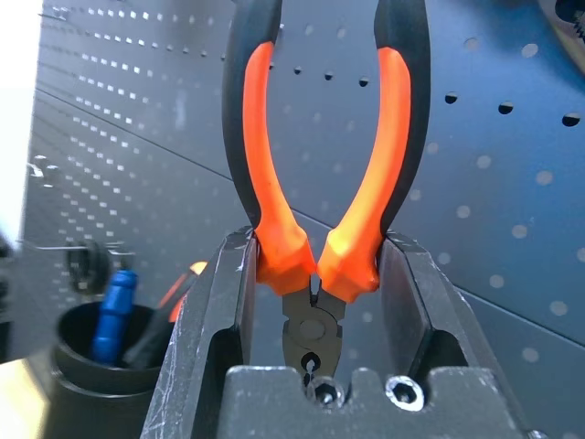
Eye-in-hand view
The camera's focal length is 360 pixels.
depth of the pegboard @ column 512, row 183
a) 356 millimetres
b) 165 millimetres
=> b
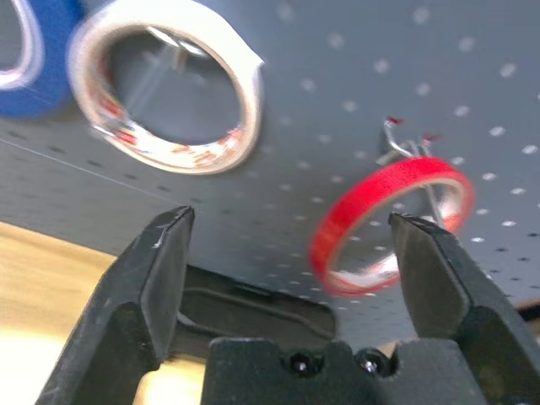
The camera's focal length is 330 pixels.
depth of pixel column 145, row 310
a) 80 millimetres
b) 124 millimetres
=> a
